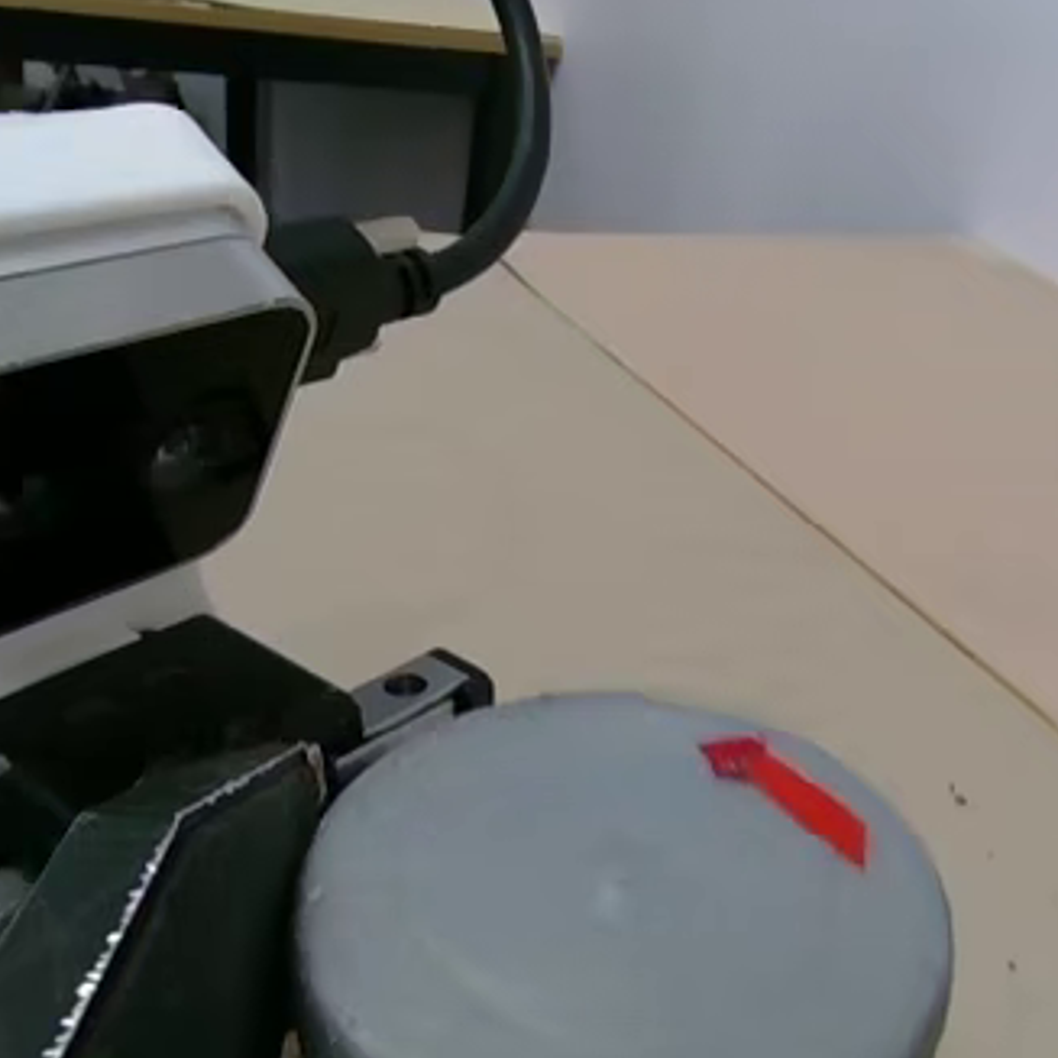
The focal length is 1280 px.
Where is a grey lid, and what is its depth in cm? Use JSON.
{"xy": [613, 1001], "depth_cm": 7.9}
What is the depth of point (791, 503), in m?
0.499
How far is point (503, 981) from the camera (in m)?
0.077
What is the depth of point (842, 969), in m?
0.087
